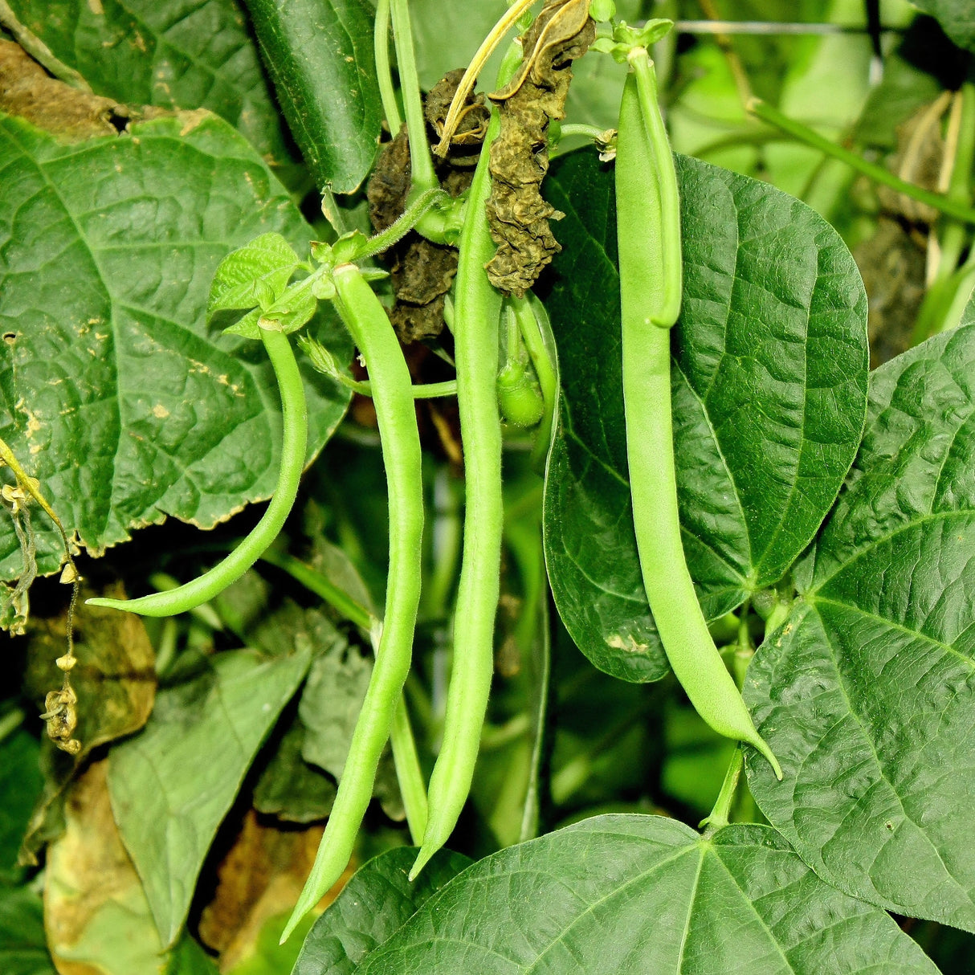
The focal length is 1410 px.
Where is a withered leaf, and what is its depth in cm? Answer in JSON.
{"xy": [95, 692], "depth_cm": 29.3}
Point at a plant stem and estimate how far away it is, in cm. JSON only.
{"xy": [399, 715], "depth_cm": 28.1}
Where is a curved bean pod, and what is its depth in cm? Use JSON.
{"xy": [474, 517], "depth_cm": 24.0}
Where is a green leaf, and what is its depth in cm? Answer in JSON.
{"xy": [720, 401], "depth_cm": 26.1}
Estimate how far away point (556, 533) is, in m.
0.26
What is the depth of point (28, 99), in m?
0.27
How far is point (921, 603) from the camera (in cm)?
24.8
